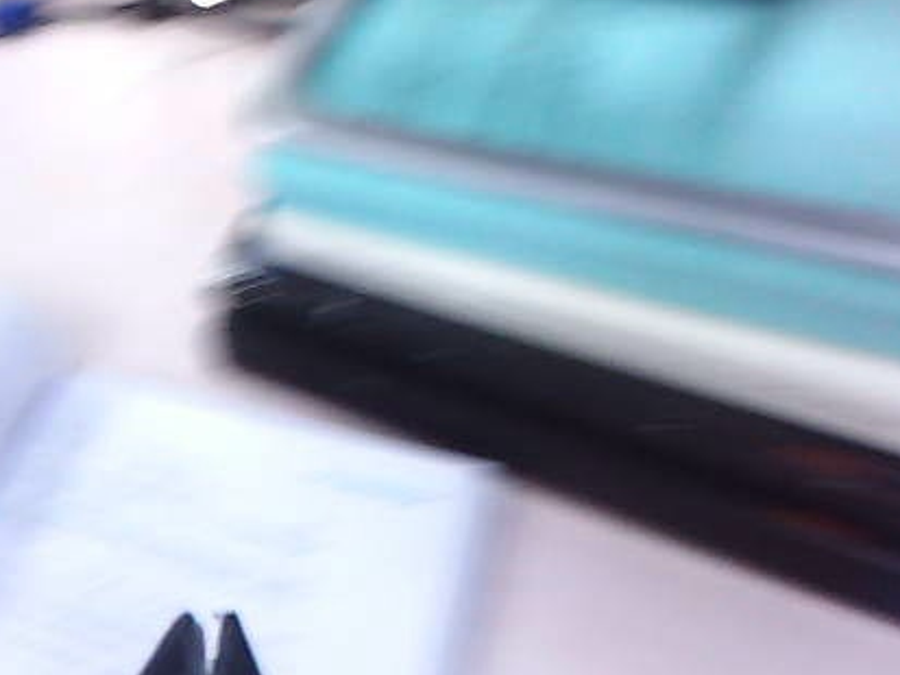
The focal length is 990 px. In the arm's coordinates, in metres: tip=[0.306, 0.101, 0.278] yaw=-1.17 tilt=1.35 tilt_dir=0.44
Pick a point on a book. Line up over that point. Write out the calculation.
Book: at (147, 571)
Where the gripper would land: below the image
Error right in the image: about -0.093 m
Error up in the image: about 0.131 m
Image right, in the arm's axes = (cos(yaw), sin(yaw)) = (cos(-1.17), sin(-1.17)) = (0.390, -0.921)
Image up, in the arm's axes = (-sin(yaw), cos(yaw)) = (0.921, 0.390)
Move = error right * image right + error up * image up = -0.093 * (0.390, -0.921) + 0.131 * (0.921, 0.390) = (0.084, 0.137) m
New position = tip + move = (0.306, 0.101) + (0.084, 0.137) = (0.390, 0.238) m
Distance to move = sqrt(0.084^2 + 0.137^2) = 0.161 m
Lined up already (within 0.02 m)? 0.161 >= 0.02, so no
